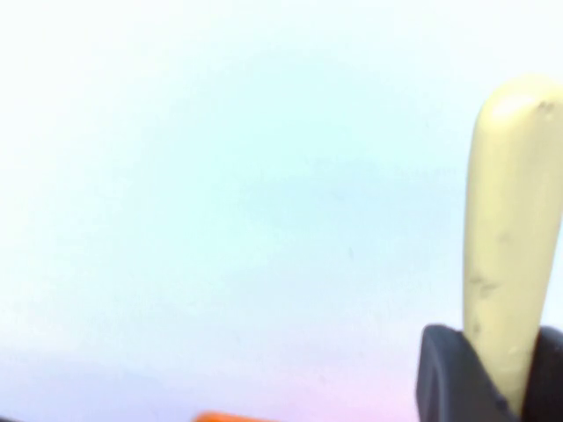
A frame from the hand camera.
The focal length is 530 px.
Query: So how far is the surface at x=515, y=248 from the surface at x=440, y=369 (cm)? Leave out the unit.
Result: 2.6
Query: Range to the surface at x=454, y=405 (cm)? Leave out the unit.
Result: 8.4
Query: What's the straight distance from the surface at x=457, y=364 over to the surface at x=471, y=396 (cm)? Leave out the unit.
Result: 1.0
Query: Camera distance of the surface at x=471, y=396 (cm)? Leave out the unit.
Result: 8.7
Query: distance camera the surface at x=508, y=264
Answer in cm. Leave out the unit.
Result: 10.0
Query: What distance separates the surface at x=515, y=248 from the camera (cm)? Leave out the unit.
Result: 9.8
